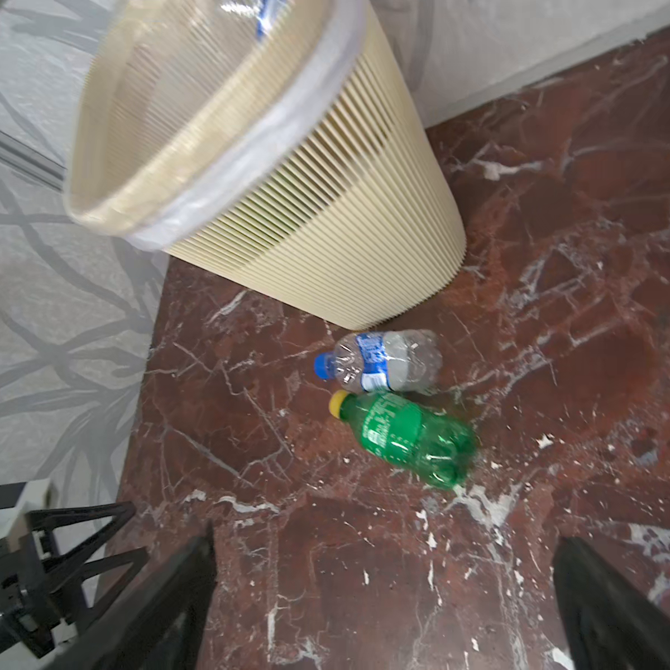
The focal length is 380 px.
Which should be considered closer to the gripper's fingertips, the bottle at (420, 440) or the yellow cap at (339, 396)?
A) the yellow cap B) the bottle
B
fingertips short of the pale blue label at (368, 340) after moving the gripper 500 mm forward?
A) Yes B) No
B
